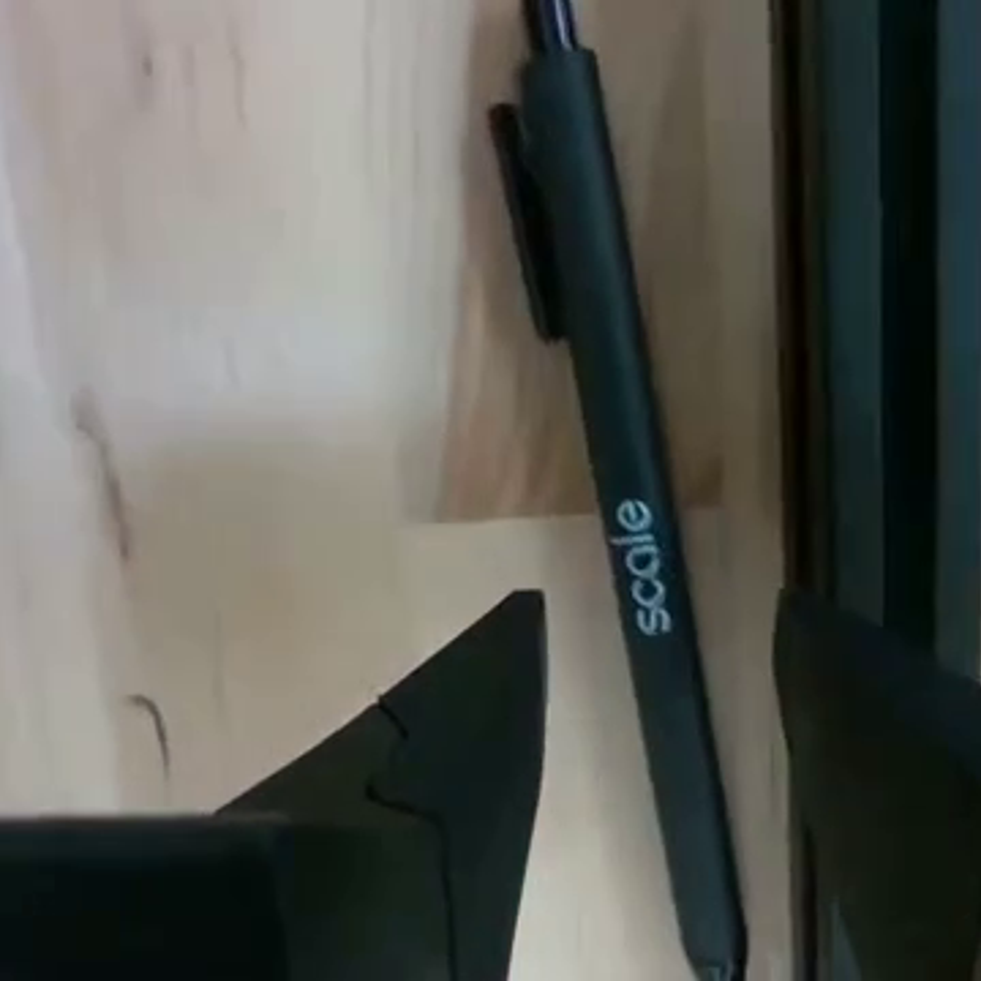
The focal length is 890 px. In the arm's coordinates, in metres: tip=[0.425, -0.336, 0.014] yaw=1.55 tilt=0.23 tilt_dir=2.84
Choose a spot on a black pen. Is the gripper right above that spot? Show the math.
Black pen: pixel (622, 519)
Spot straight below the gripper: (669, 625)
Gap right in the picture ≈ -0.006 m
Gap up in the picture ≈ 0.015 m
Picture right, in the arm's axes = (cos(yaw), sin(yaw)) = (cos(1.55), sin(1.55)) = (0.021, 1.000)
Picture up, in the arm's axes = (-sin(yaw), cos(yaw)) = (-1.000, 0.021)
Move = gap right · picture right + gap up · picture up = -0.006 · (0.021, 1.000) + 0.015 · (-1.000, 0.021) = (-0.015, -0.006) m
Target = tip + move = (0.425, -0.336) + (-0.015, -0.006) = (0.410, -0.342) m
Length of the move = √((-0.015)² + (-0.006)²) = 0.016 m
Lined up (within 0.02 m)? 0.016 < 0.02, so yes
